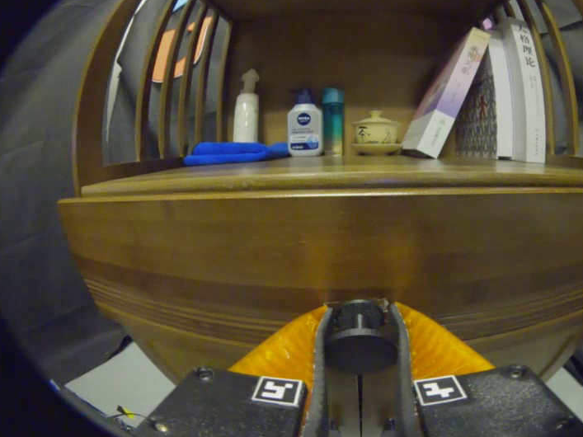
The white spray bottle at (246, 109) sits 44 cm from the camera.
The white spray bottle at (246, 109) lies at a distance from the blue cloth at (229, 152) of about 13 cm.
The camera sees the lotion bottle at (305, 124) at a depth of 42 cm.
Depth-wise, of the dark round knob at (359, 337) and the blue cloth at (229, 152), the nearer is the dark round knob.
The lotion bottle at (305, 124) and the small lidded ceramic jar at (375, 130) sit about 12 cm from each other.
